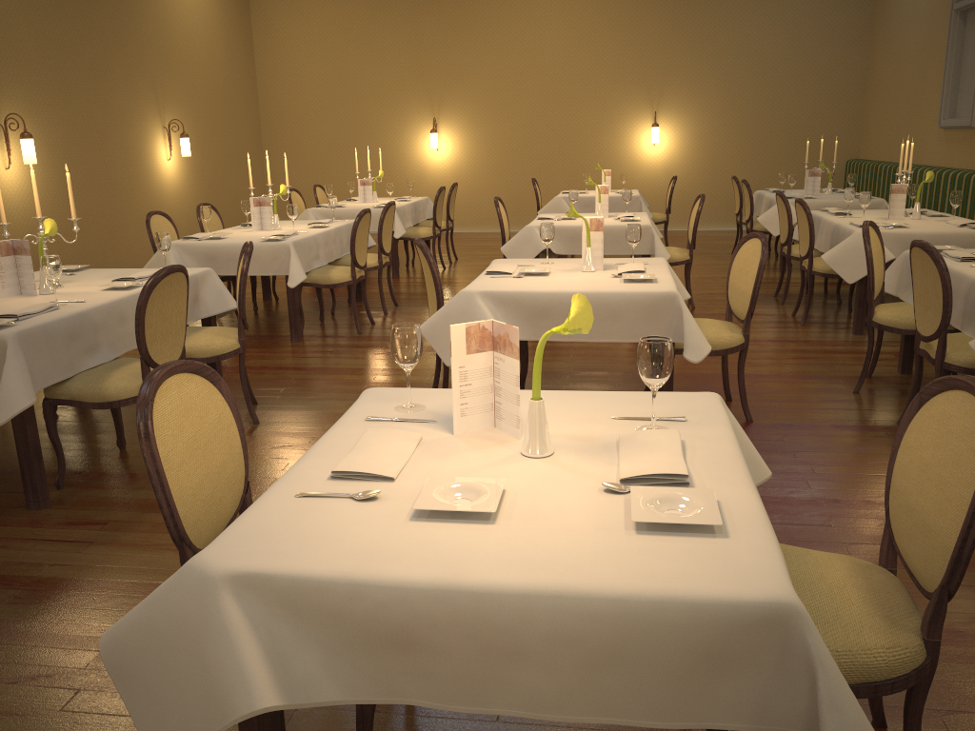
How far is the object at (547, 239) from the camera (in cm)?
477.7
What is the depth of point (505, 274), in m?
4.345
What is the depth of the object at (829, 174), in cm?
946.5
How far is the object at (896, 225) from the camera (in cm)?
614.7
